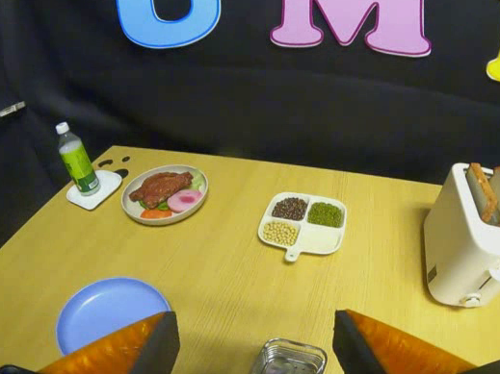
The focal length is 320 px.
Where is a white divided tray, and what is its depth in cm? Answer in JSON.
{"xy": [305, 224], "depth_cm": 59.4}
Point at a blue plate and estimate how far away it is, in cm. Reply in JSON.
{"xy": [103, 309], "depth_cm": 45.1}
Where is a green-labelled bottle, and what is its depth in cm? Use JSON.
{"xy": [78, 161], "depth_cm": 67.4}
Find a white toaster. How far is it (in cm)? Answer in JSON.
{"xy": [476, 246], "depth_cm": 32.8}
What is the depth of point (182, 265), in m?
0.55
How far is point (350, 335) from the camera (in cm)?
11.8
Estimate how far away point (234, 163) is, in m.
0.84
